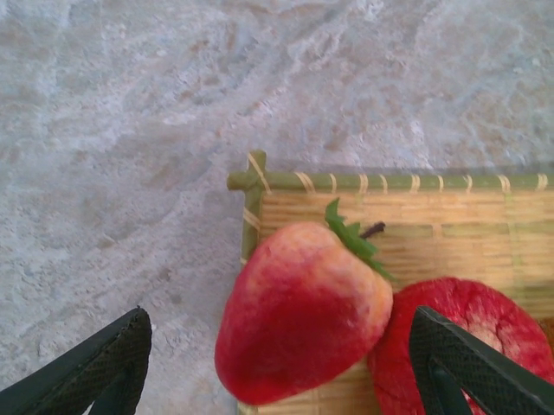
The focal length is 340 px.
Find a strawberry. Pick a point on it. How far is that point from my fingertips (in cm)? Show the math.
Where the fingertips would meet: at (280, 325), depth ≈ 9.6 cm
Strawberry: at (306, 311), depth ≈ 11.3 cm
Ahead = object depth − fingertip depth = 11.3 − 9.6 = 1.7 cm
Right of the fingertips ≈ 0.9 cm
Down from the fingertips ≈ 0.1 cm
Distance = √(ahead² + right² + down²) = √(1.7² + 0.9² + 0.1²) = 1.9 cm
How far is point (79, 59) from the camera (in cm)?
19.3
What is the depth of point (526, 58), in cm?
22.0
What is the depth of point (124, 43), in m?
0.198
